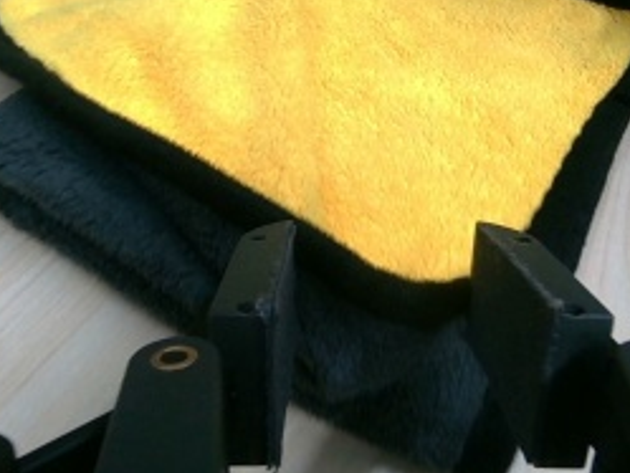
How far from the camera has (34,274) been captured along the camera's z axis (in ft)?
0.457

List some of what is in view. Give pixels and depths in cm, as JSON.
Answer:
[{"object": "cloth", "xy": [332, 89], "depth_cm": 17.7}]

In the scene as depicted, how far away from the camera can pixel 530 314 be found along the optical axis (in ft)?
0.256

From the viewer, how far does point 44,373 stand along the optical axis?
128 millimetres

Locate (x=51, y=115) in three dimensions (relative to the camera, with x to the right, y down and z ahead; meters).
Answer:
(-0.064, -0.030, 0.136)

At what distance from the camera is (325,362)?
107mm

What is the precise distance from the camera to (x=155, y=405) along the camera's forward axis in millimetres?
61

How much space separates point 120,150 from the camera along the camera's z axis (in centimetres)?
12.9

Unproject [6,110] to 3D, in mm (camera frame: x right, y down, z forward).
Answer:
(-73, -30, 132)

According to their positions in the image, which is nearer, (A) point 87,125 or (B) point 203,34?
(A) point 87,125

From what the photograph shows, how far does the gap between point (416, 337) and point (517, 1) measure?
16.7 cm

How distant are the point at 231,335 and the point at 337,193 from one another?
8.9 centimetres

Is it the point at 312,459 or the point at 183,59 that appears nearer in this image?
the point at 312,459

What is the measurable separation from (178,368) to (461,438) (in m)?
0.073

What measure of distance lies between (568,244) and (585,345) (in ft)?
0.325

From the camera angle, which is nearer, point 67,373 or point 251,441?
point 251,441

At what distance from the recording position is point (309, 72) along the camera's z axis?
6.90 inches

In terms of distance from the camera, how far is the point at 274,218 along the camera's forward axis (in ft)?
0.399
